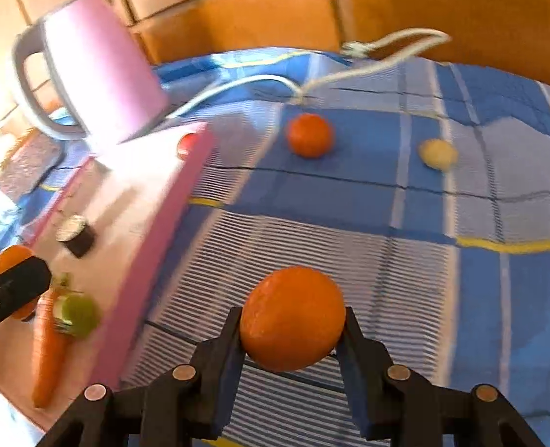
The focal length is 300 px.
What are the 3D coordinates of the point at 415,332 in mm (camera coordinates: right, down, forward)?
(75, 58, 141)

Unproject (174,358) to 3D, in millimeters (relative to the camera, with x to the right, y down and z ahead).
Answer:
(-61, 80, 162)

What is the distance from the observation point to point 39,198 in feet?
1.373

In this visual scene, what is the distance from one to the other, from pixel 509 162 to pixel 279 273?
0.235 m

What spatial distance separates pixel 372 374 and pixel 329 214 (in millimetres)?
149

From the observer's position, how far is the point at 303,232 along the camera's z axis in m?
0.209

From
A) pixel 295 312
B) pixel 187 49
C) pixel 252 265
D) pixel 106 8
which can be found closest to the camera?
pixel 295 312

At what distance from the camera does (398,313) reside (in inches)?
5.97

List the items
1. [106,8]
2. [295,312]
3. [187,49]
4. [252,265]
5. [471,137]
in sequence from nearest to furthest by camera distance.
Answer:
[295,312] → [252,265] → [471,137] → [106,8] → [187,49]

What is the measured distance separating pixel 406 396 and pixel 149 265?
0.184 m

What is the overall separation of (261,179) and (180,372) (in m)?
0.199

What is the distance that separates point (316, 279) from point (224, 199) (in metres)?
0.165

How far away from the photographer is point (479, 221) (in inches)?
7.01

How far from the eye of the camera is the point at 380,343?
0.091 meters

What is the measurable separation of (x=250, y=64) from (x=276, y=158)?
0.268 meters

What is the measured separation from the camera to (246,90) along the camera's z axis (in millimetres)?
383

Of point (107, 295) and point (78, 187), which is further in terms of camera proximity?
point (78, 187)

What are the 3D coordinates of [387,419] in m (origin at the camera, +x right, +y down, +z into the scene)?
(0.027, 0.049, 0.060)

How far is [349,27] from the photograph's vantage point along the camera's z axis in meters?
0.372

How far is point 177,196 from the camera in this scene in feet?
0.786

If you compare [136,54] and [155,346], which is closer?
[155,346]

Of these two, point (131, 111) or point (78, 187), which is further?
point (131, 111)

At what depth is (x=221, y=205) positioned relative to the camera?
247 mm
